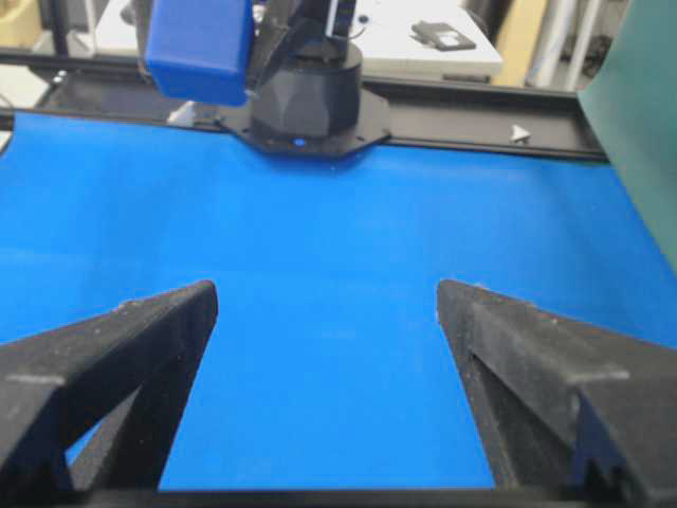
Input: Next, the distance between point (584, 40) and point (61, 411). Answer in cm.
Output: roughly 268.2 cm
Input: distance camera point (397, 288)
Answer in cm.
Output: roughly 59.5 cm
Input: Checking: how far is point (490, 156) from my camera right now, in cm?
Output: roughly 79.2 cm
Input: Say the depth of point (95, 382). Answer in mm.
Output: roughly 95 mm
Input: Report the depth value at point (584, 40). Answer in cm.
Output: roughly 246.5 cm
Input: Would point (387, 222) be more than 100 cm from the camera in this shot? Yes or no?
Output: no
